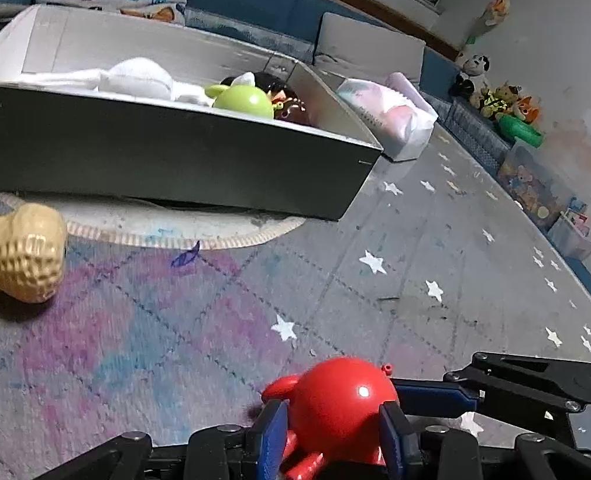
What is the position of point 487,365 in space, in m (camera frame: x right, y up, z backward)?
(0.101, -0.065, -0.207)

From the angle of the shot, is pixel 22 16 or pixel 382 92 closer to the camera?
pixel 22 16

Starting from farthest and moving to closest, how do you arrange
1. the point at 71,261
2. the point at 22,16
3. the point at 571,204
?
the point at 571,204
the point at 22,16
the point at 71,261

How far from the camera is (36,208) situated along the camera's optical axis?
172mm

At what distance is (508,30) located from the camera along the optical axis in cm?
228.8

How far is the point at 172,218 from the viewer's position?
0.889 ft

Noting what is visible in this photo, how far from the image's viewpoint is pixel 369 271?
0.321m

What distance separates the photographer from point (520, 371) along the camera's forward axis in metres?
0.192

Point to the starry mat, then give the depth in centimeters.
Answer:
(109, 339), 18.7 centimeters

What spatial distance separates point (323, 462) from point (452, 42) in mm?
3119

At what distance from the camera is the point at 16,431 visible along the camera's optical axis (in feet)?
0.438

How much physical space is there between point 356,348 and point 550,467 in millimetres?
182

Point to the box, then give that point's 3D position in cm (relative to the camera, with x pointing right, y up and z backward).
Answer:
[167,152], at (-7.6, 5.3, -25.0)

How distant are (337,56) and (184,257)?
1969 millimetres

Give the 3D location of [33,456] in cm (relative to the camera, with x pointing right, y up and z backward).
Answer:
(-10.4, -7.8, -13.0)

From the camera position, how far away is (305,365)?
8.94 inches

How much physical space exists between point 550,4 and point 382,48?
1.180 meters

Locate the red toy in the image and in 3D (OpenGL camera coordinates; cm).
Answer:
(340, 413), at (1.6, -6.2, -14.8)

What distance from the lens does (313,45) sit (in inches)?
79.27

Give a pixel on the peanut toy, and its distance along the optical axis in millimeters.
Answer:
(3, 258), 154 millimeters

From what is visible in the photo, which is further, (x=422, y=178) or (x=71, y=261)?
(x=422, y=178)

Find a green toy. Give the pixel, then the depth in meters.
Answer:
[243,100], 0.316 meters
